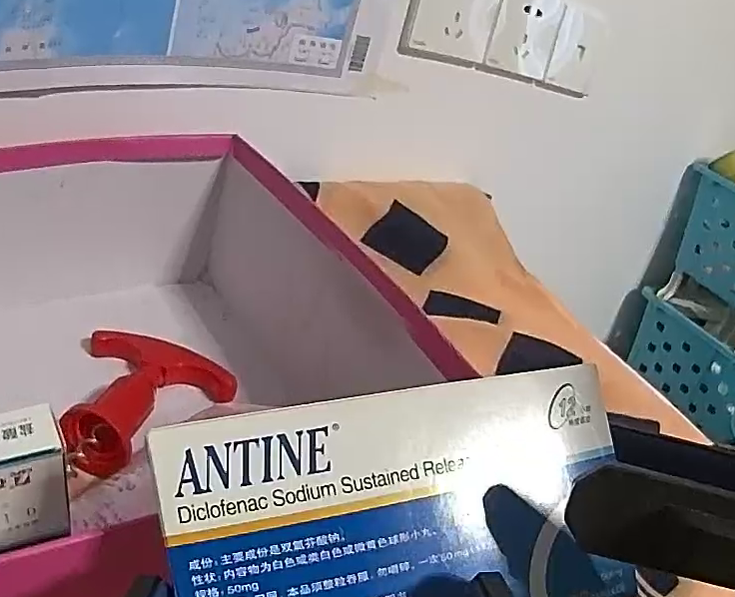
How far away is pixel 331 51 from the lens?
0.419 m

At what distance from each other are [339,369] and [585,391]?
0.163 m

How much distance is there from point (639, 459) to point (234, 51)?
34.4 centimetres

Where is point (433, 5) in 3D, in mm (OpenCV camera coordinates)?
(53, -228, 435)

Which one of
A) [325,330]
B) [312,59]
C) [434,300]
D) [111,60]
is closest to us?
[325,330]

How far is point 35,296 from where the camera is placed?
0.330 metres

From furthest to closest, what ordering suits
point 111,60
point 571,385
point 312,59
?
point 312,59 > point 111,60 > point 571,385

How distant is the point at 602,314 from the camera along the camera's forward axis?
90.3 cm

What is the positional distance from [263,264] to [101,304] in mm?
106

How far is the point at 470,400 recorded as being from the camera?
13.1cm

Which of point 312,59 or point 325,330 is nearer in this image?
point 325,330

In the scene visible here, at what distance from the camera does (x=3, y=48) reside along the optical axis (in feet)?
0.937

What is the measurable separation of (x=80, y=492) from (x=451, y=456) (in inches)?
6.89

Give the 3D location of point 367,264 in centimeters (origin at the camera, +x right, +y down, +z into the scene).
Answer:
(0.0, -1.5, 26.8)

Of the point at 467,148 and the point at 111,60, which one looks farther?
the point at 467,148

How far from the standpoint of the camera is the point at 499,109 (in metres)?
0.540

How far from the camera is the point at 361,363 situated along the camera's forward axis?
0.898 ft

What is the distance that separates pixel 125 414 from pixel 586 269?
2.223ft

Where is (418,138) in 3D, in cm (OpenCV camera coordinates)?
(4.4, -13.6, 50.8)

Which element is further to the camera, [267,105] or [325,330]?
[267,105]

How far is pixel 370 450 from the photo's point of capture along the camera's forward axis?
12.1cm

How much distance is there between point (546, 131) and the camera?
59.3 centimetres

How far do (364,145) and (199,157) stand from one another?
0.556 feet
